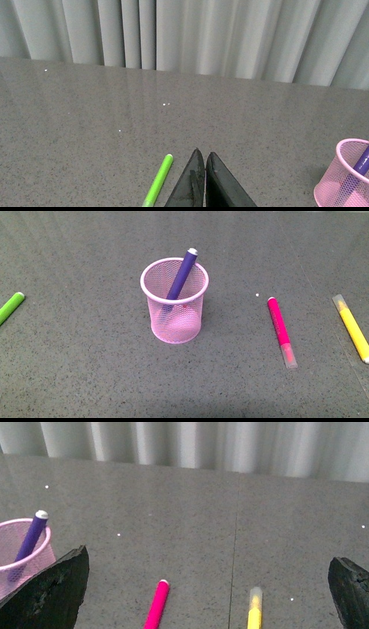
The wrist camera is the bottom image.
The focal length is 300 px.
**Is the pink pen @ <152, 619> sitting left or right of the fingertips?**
Confirmed: left.

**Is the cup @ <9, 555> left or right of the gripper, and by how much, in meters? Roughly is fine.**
Roughly 0.23 m left.

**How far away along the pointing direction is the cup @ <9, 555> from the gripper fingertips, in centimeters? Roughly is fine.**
About 21 cm along the axis.

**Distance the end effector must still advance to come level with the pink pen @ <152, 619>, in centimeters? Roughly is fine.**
The pink pen @ <152, 619> is 15 cm ahead.

